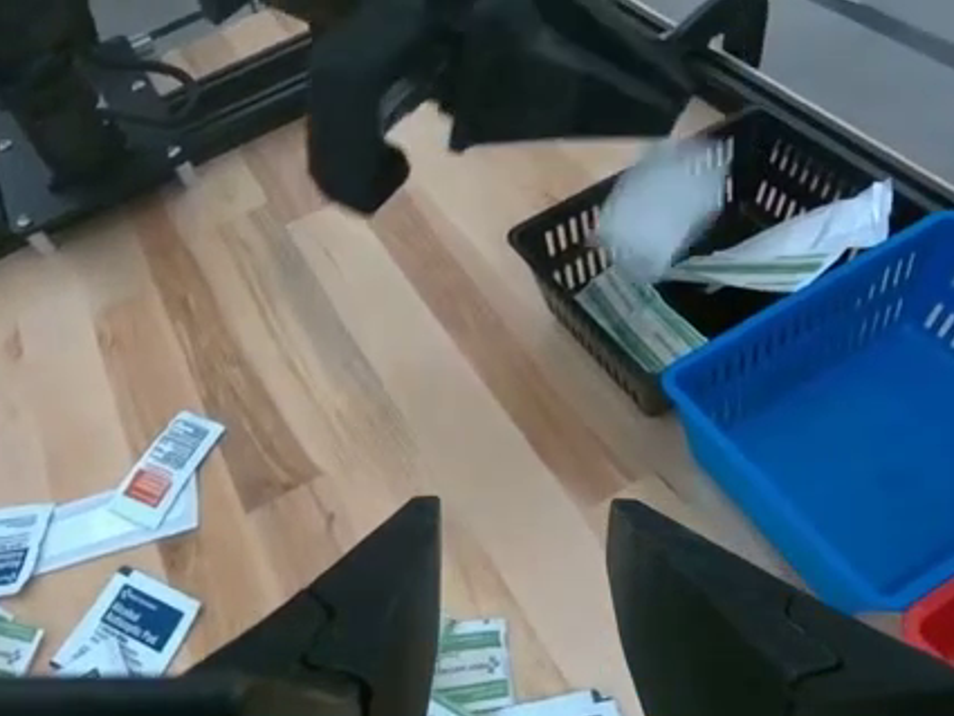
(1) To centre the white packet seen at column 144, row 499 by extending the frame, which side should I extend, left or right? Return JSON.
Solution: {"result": "left"}
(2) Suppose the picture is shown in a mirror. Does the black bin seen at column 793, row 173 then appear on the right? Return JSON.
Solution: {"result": "no"}
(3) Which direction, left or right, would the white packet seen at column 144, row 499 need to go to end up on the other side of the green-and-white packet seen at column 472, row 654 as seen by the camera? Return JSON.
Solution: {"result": "right"}
